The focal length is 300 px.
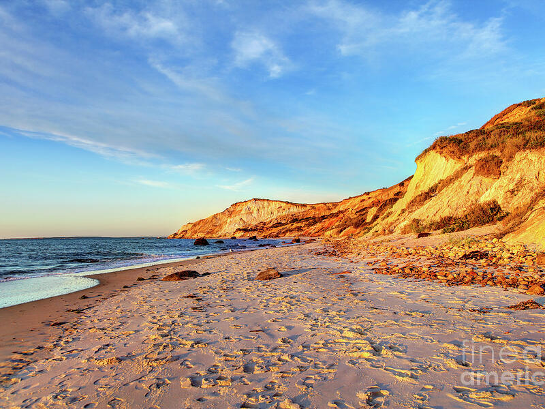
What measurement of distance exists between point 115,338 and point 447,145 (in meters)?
24.0

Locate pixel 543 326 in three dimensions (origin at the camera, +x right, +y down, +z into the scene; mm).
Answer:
(3431, 1542, 3653)

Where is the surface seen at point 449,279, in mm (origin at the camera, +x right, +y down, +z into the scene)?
(4098, 1732, 6733)

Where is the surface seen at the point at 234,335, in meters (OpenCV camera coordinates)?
(-0.56, 1.95, 4.39)

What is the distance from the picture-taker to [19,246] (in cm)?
5258

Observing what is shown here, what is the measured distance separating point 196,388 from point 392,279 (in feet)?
19.9

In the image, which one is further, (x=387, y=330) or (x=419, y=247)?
(x=419, y=247)

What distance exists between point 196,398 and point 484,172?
752 inches

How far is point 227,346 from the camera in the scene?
157 inches

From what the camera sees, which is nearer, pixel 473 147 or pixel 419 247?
pixel 419 247

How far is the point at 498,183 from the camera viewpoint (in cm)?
1489

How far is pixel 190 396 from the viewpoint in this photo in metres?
2.83

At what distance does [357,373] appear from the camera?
117 inches

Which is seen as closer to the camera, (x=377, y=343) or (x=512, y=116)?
(x=377, y=343)

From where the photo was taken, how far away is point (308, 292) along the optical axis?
6.87 m

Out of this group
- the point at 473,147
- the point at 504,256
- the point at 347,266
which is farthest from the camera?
the point at 473,147

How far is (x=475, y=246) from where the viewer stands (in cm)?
977

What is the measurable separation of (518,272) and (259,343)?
6008 millimetres

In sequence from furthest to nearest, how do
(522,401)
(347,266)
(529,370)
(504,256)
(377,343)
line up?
1. (347,266)
2. (504,256)
3. (377,343)
4. (529,370)
5. (522,401)

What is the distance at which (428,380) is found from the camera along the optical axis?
2741 millimetres

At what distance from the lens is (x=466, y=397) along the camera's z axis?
2.41 meters

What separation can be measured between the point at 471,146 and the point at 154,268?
21348 millimetres

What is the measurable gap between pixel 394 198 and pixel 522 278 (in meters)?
27.3
